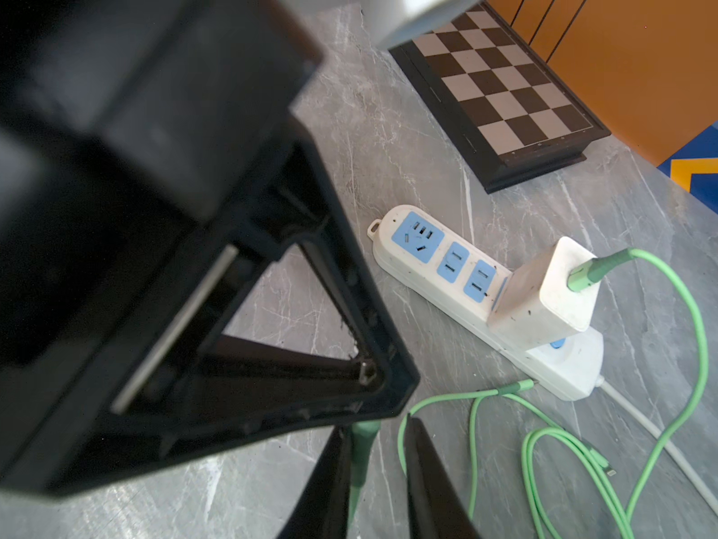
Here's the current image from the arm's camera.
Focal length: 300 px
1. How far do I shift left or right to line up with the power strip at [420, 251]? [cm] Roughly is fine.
right by 3 cm
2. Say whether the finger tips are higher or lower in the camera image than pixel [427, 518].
higher
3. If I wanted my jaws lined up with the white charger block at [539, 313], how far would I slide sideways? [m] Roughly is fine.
right by 0.09 m
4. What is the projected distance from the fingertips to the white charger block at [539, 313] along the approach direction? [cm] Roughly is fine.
8 cm
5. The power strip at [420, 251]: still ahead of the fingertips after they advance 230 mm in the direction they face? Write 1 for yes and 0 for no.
0
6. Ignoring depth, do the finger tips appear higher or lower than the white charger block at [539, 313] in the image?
lower
